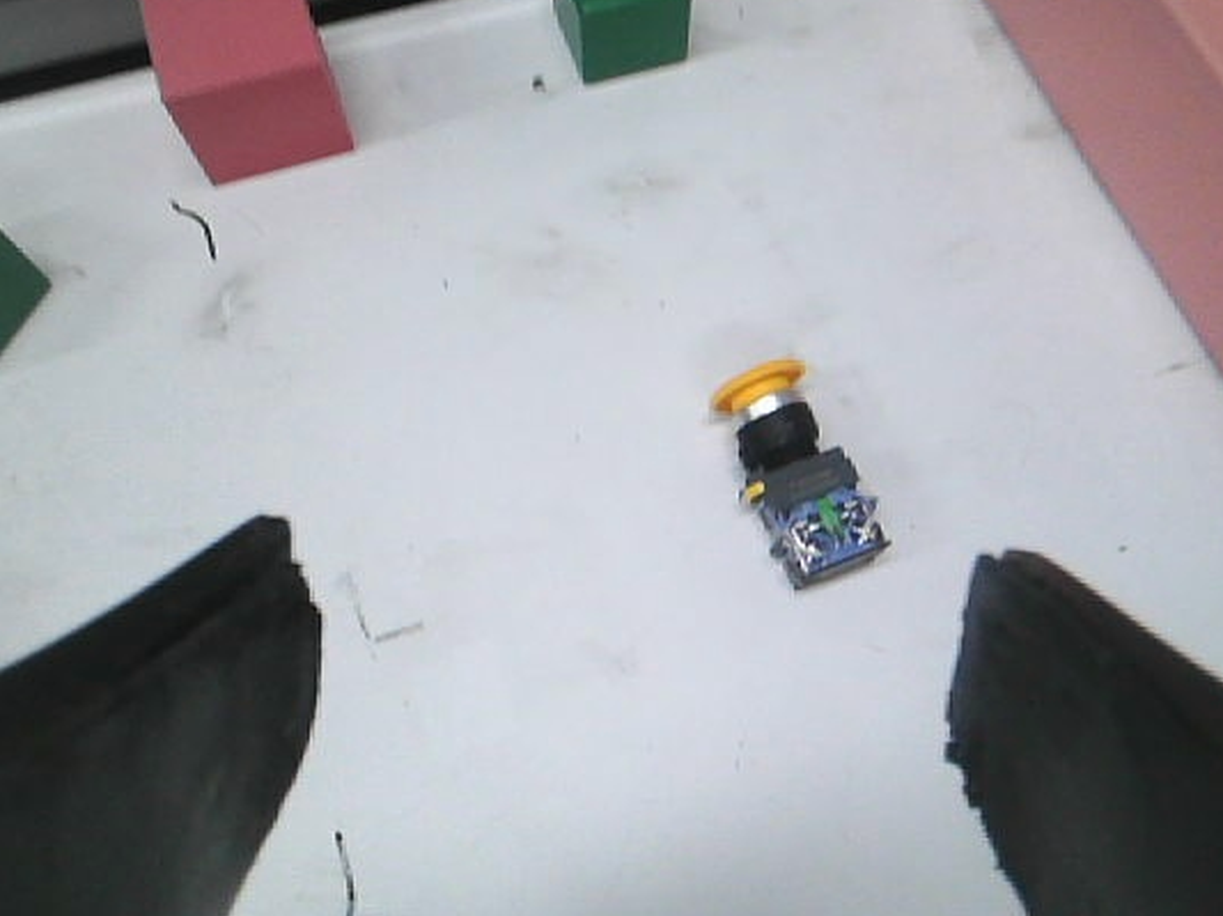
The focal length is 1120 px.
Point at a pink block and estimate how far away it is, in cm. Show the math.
Location: (248, 86)
Opposite edges: (162, 88), (319, 46)
Apparent size = √((319 − 162)² + (88 − 46)²) = 163 px
Physical size ≈ 5.8 cm
Depth = focal length × physical size ÷ apparent size = 1120 × 5.8 ÷ 163 = 39.9 cm
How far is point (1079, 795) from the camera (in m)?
0.091
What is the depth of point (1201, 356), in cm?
44.3
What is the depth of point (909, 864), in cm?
36.0
